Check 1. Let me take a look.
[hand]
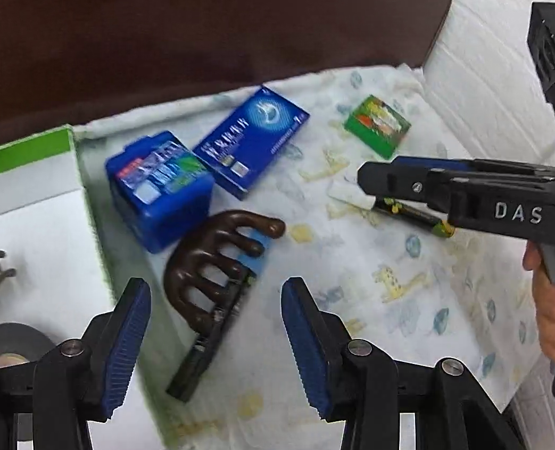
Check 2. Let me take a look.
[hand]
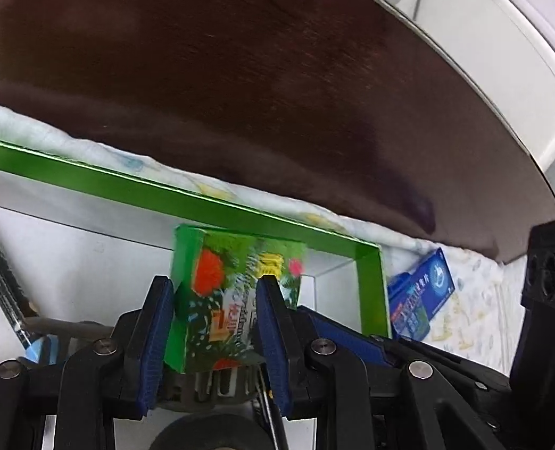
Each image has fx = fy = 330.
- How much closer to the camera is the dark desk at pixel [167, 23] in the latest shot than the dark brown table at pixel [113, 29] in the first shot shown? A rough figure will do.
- 65 mm.
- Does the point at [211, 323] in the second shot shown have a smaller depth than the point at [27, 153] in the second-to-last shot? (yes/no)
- Yes.
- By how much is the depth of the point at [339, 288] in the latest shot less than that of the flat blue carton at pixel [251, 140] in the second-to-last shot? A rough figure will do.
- 36 mm.
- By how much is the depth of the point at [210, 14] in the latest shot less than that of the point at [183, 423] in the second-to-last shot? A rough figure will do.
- 57 mm.
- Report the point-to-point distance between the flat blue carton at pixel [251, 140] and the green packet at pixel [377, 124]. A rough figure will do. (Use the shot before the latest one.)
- About 143 mm.
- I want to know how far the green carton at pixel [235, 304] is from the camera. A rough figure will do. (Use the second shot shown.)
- About 127 mm.
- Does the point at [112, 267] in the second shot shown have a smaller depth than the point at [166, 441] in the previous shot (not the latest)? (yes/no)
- No.
